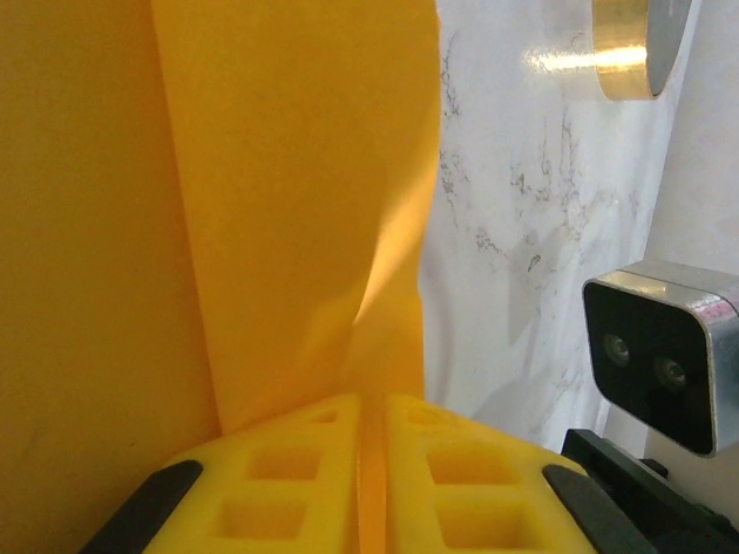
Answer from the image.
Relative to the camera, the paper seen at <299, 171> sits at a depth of 7.5 cm.
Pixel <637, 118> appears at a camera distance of 32.2 cm.
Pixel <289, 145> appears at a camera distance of 7.3 cm.
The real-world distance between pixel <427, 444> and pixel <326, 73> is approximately 6.2 cm.
